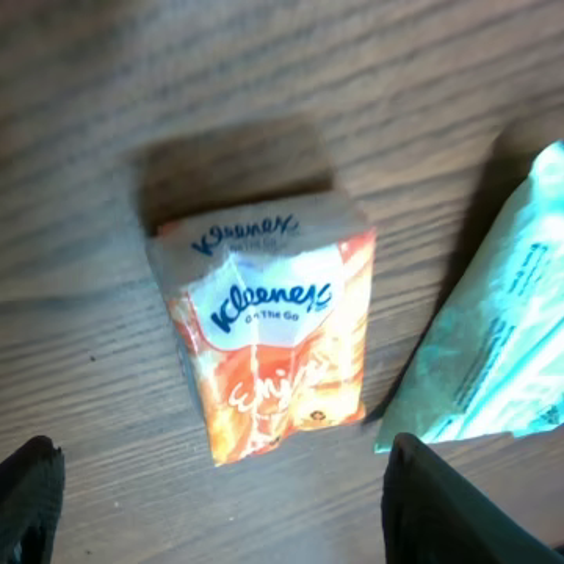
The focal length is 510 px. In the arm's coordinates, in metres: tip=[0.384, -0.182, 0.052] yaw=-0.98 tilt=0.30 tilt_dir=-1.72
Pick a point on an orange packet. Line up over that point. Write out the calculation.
Orange packet: pixel (263, 265)
Where the gripper would land: (179, 340)
Gap right in the image ≈ 0.019 m
Gap up in the image ≈ 0.020 m
Image right, in the arm's axes = (cos(yaw), sin(yaw)) = (cos(-0.98), sin(-0.98)) = (0.557, -0.830)
Image up, in the arm's axes = (-sin(yaw), cos(yaw)) = (0.830, 0.557)
Move = gap right × image right + gap up × image up = 0.019 × (0.557, -0.830) + 0.020 × (0.830, 0.557) = (0.027, -0.005) m
Target = tip + move = (0.384, -0.182) + (0.027, -0.005) = (0.411, -0.187) m
Length of the move = √(0.027² + (-0.005)²) = 0.027 m
Lined up already (within 0.02 m)? 0.027 ≥ 0.02, so no
